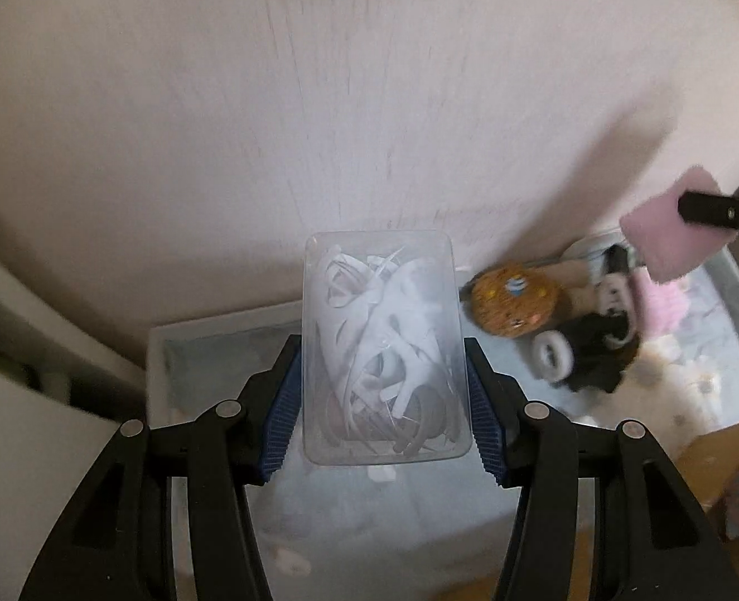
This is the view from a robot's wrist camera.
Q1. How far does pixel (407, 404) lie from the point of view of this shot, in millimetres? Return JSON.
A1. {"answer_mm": 112}

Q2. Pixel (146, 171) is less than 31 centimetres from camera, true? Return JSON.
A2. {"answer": true}

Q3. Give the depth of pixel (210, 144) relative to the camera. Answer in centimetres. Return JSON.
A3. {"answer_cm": 12.9}

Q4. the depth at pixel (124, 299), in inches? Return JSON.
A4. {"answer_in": 8.2}

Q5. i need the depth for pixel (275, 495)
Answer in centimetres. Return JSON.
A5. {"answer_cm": 26.3}

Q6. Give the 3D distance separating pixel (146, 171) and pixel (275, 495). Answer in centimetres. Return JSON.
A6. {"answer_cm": 26.9}

